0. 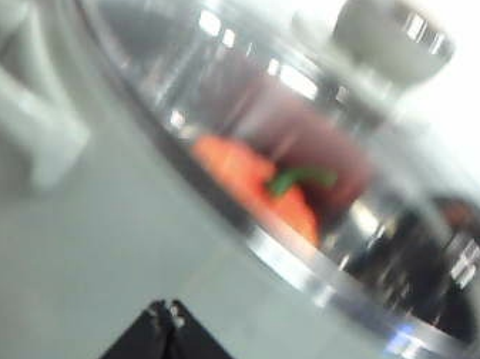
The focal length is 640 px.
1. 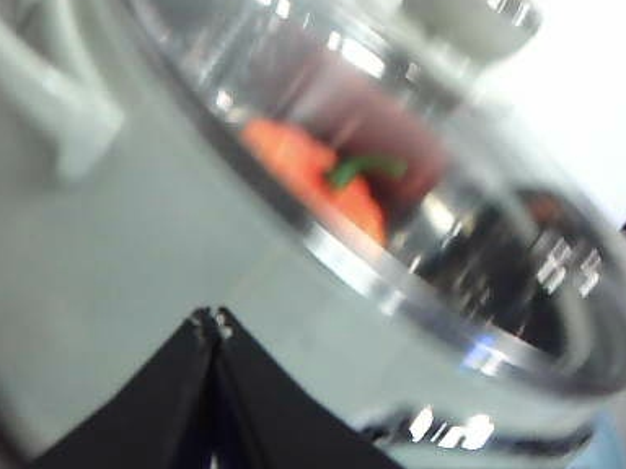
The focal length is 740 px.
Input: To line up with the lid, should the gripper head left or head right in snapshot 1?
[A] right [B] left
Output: A
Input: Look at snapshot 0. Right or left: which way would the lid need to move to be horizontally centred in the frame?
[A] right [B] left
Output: B
